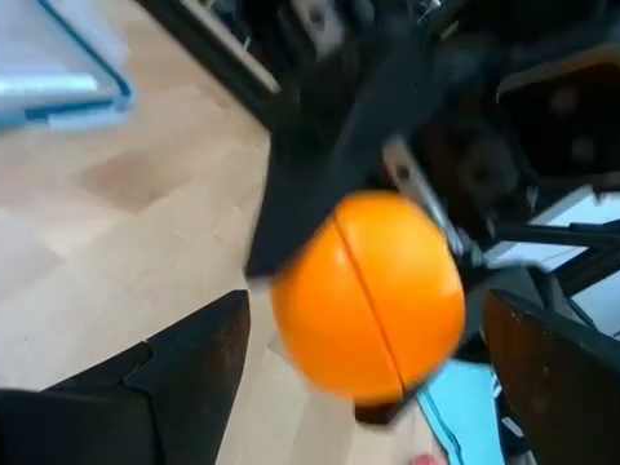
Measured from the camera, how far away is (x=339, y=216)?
0.361 feet

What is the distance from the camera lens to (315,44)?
15.3 cm

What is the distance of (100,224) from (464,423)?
39.6cm

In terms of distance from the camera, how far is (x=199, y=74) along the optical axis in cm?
53.0

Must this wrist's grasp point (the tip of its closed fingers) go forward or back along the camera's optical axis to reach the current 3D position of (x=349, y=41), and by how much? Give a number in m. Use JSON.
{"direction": "forward", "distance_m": 0.024}

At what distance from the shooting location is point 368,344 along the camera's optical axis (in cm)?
10.2

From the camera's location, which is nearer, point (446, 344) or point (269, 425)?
point (446, 344)

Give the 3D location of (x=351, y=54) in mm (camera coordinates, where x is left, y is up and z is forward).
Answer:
(-13, 57, 133)

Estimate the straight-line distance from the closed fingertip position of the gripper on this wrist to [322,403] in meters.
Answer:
0.24

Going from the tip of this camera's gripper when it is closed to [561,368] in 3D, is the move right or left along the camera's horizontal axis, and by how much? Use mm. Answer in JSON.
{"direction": "right", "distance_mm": 31}

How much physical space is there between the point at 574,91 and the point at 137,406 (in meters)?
0.15

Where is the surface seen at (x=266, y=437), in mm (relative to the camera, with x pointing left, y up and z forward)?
(28, -133, 270)

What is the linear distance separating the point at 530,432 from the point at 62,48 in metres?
0.43

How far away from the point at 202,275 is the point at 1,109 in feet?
0.56

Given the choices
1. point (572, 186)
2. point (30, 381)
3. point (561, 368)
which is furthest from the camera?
point (30, 381)

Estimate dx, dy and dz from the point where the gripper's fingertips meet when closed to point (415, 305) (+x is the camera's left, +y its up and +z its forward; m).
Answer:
(-0.013, 0.002, -0.008)

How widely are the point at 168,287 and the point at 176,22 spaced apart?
412 millimetres

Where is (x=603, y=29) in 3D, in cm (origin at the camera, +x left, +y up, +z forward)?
(-8.9, 6.1, 12.4)

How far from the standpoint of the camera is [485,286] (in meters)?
0.15

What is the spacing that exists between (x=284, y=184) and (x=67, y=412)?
0.09 meters

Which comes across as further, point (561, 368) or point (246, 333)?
point (246, 333)

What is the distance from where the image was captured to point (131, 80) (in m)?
0.41

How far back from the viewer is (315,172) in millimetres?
117

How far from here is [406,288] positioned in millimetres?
102

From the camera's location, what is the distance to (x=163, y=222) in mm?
327

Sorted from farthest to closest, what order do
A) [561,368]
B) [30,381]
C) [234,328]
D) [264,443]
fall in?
[264,443] > [30,381] > [234,328] > [561,368]

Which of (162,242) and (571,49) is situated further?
(162,242)
